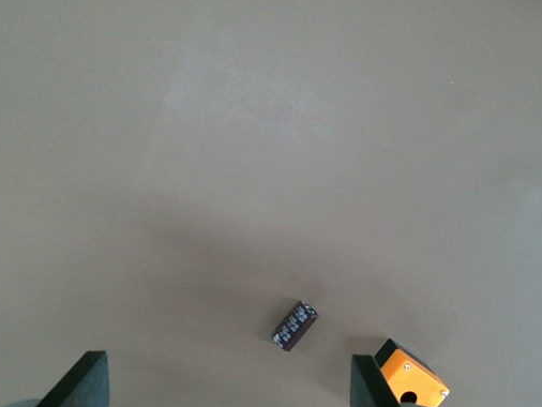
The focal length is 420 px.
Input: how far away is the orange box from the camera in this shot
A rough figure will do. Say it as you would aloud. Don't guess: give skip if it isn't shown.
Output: Fifty centimetres.
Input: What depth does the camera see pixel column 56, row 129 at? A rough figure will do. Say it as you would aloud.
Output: Fifty-one centimetres.
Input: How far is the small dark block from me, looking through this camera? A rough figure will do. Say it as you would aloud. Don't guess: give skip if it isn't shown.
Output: Fifty-two centimetres.
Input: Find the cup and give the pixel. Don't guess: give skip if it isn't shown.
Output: skip
